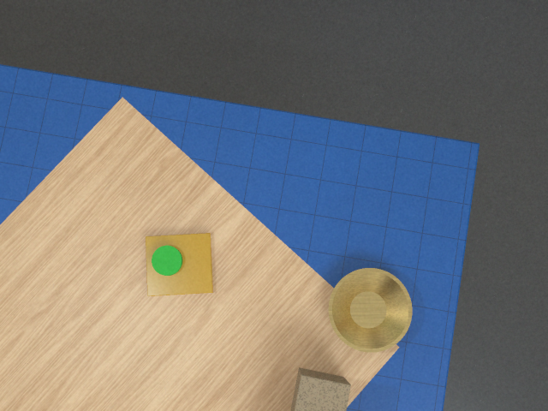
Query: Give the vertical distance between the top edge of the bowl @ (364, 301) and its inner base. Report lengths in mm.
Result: 18
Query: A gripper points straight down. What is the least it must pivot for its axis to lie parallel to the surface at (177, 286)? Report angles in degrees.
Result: 90
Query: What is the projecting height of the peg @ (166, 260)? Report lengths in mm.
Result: 9
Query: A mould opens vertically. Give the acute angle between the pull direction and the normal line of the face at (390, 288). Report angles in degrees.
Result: 41
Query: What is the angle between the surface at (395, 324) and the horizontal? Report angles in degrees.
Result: 41
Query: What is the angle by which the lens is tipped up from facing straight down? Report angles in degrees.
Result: 8
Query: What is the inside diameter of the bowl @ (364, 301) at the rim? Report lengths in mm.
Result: 82
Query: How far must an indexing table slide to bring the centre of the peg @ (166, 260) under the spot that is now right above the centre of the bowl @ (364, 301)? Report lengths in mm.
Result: 227
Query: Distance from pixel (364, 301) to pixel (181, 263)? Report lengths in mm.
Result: 204
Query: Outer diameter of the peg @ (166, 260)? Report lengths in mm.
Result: 33
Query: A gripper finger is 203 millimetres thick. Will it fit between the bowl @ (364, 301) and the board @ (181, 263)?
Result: no
